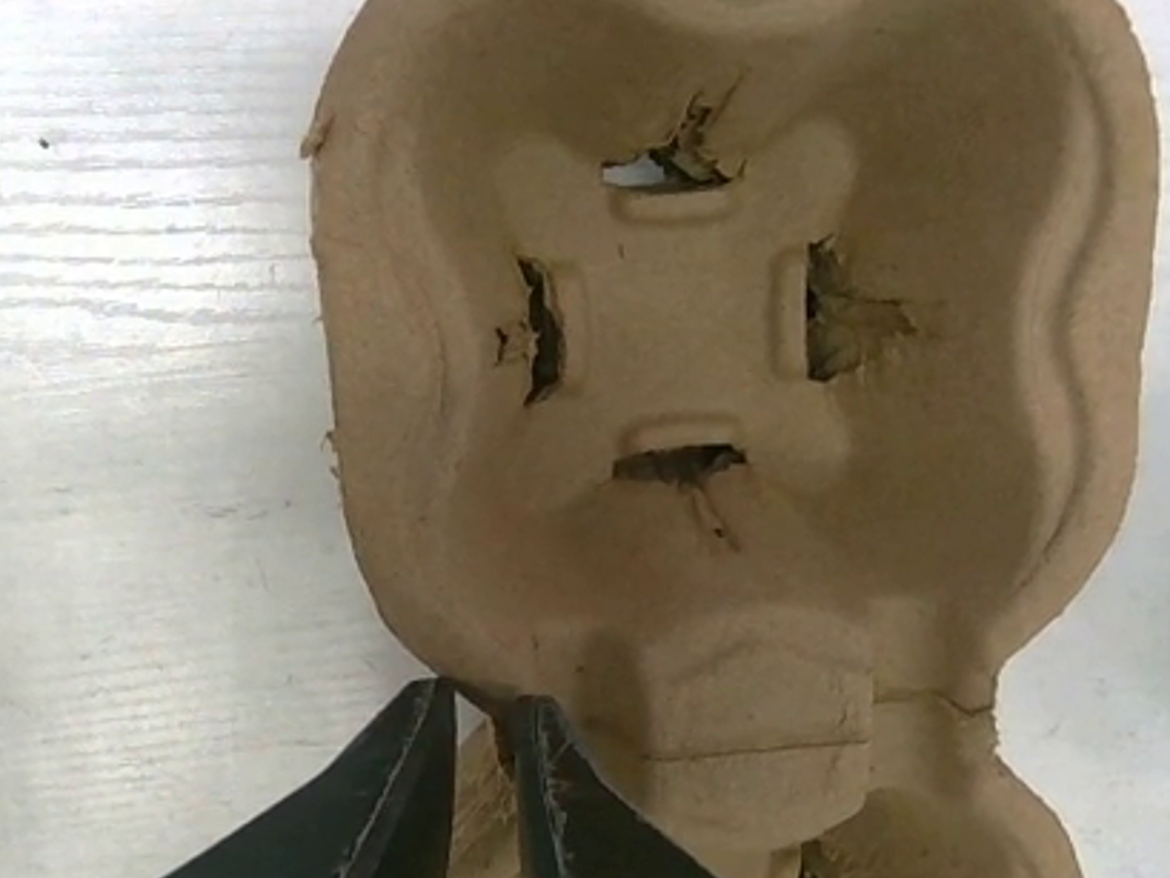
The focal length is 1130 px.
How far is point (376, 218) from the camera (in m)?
0.127
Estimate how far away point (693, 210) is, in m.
0.165
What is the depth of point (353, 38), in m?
0.124
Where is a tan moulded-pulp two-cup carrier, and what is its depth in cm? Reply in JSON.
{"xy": [739, 198], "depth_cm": 16.5}
